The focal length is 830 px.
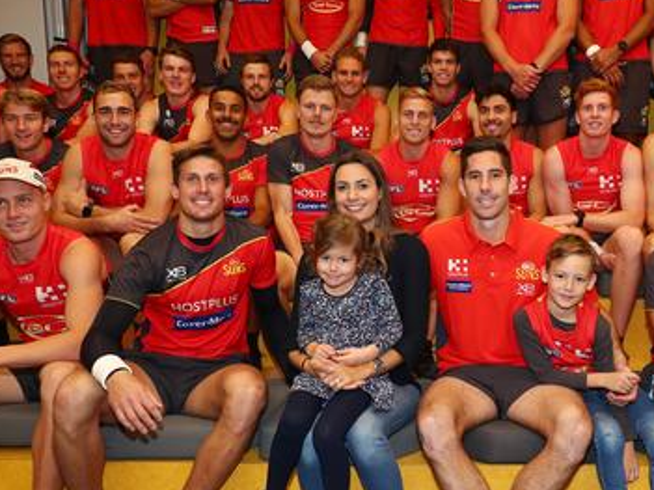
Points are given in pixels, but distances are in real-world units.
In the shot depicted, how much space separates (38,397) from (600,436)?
1904 millimetres

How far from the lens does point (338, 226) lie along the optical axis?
2.60 m

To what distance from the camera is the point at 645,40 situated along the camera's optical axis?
4716 mm

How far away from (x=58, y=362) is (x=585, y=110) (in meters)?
2.46

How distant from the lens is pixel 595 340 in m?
2.61

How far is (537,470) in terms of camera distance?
2.43 m

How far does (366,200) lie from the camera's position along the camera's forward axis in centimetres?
284

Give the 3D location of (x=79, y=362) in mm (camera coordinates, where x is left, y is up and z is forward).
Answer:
(793, -377, 2728)

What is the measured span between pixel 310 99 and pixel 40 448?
1949 millimetres

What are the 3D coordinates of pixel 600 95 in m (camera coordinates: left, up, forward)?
(-1.25, 0.68, 3.69)

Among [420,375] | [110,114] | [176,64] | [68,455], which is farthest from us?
[176,64]

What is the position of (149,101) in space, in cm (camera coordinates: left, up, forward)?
(104, 85, 497)

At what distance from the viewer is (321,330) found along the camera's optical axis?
268 centimetres

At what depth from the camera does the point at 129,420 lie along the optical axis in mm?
2480

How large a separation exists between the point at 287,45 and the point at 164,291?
11.1 ft

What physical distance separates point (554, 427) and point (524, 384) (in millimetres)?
222

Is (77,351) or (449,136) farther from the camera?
(449,136)

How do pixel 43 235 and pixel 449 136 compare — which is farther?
pixel 449 136

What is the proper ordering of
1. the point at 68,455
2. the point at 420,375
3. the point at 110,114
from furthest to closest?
the point at 110,114 → the point at 420,375 → the point at 68,455

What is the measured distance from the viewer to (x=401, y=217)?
13.2 ft

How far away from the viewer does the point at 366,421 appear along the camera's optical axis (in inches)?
99.3

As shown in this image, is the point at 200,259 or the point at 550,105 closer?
the point at 200,259

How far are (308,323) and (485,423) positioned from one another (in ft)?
2.15
